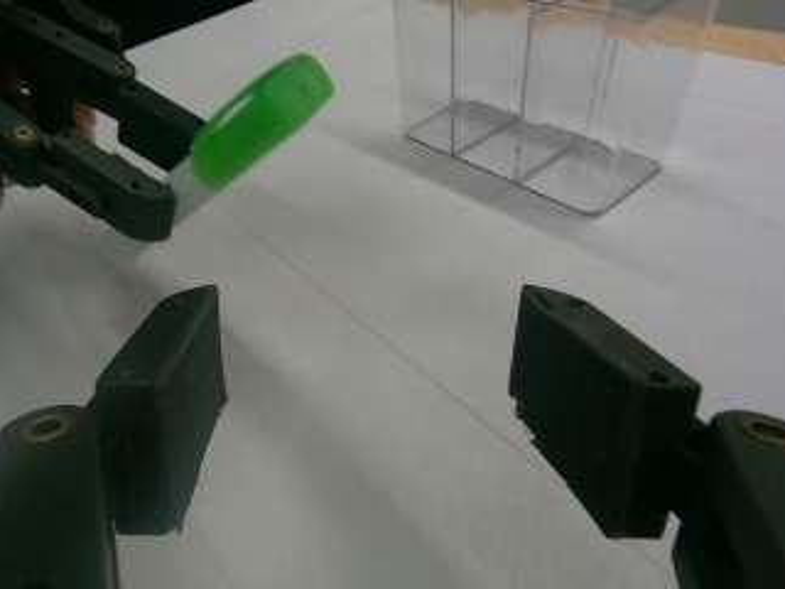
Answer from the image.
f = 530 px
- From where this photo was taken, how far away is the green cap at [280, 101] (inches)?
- Looks like 5.3 inches.
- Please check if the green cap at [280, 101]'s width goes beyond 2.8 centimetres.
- no
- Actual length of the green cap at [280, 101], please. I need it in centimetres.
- Around 4.4 centimetres, longest side.
